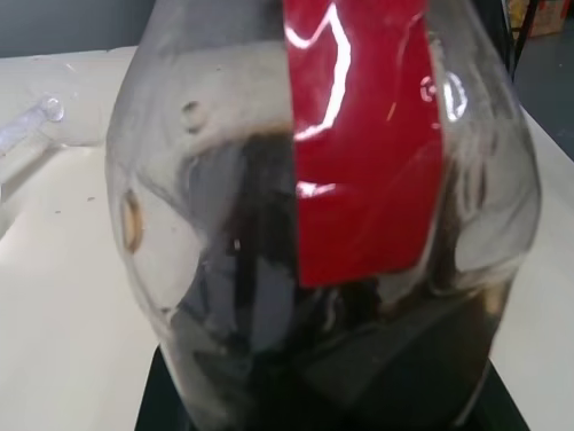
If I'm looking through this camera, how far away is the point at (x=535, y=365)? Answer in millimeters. Depth: 173 mm.
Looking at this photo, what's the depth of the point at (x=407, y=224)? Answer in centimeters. Around 11.6 cm.
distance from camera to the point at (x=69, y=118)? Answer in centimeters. The camera is 31.6 cm from the point at (x=69, y=118).
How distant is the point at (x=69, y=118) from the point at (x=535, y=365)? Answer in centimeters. About 31.4 cm, straight-line.
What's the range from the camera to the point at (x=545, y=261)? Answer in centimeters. I'd estimate 21.4 cm.
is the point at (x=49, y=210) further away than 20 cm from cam yes
